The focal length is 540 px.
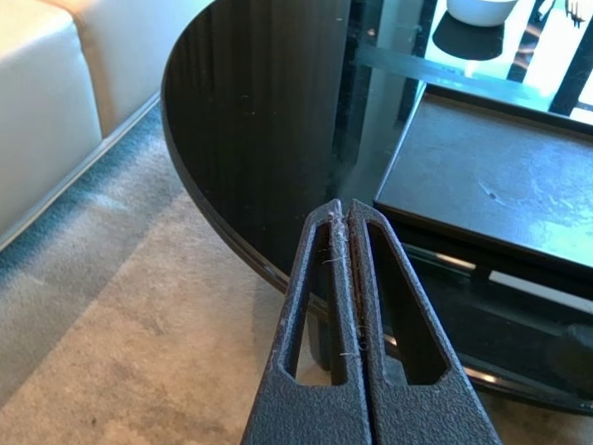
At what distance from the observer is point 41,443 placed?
0.78 metres

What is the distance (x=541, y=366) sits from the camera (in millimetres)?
418

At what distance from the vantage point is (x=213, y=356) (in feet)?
2.96

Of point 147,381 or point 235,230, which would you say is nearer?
point 235,230

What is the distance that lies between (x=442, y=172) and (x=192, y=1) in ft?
2.84

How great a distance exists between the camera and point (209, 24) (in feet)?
2.55

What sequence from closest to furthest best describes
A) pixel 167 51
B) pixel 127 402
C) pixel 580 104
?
pixel 580 104, pixel 127 402, pixel 167 51

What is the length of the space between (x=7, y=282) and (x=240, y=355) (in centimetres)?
46.8

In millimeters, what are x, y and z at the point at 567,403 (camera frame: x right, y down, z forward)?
(203, 135, 395)

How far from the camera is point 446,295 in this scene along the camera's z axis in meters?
0.47

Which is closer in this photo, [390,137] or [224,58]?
[390,137]

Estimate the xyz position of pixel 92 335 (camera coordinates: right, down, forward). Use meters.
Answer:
(-0.353, 0.195, 0.924)

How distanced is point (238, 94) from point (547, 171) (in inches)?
14.34

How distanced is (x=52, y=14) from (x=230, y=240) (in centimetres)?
60.6

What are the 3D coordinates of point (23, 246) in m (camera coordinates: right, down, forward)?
(-0.541, 0.049, 1.068)

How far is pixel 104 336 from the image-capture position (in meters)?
0.92

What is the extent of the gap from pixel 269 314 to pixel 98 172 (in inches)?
21.67

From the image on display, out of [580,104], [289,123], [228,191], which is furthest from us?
[580,104]

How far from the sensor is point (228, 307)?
0.97 meters

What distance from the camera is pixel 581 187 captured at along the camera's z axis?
0.57 meters

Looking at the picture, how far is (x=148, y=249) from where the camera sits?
107.4 centimetres

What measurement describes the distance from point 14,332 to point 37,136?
33.8cm
